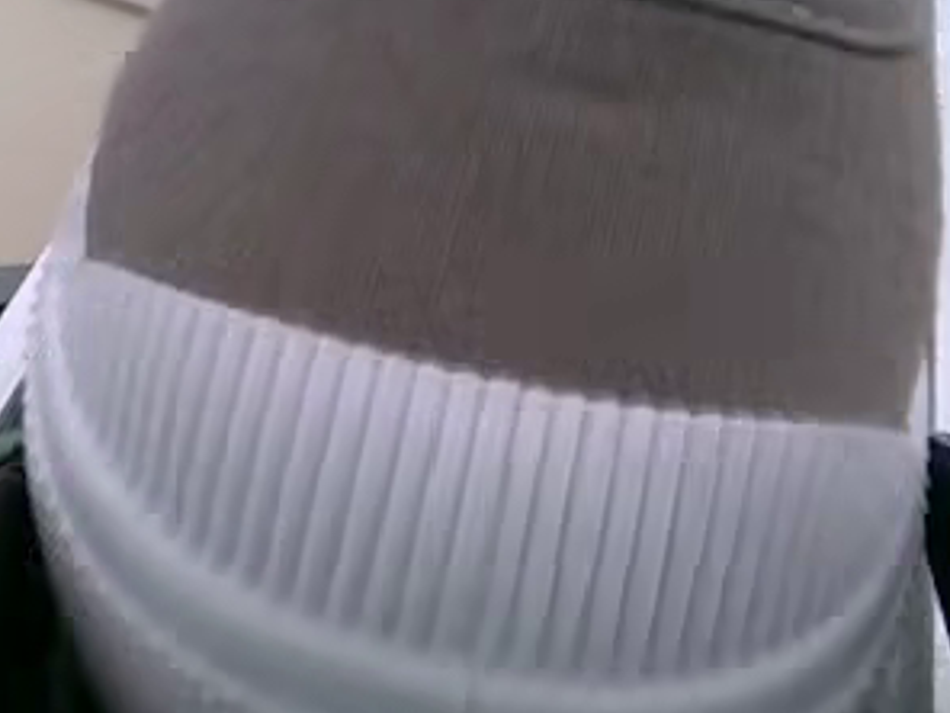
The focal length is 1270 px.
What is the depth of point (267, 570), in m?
0.071
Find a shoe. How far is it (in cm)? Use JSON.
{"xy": [486, 322], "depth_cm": 7.2}
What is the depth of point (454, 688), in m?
0.071
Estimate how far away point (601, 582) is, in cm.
7.0
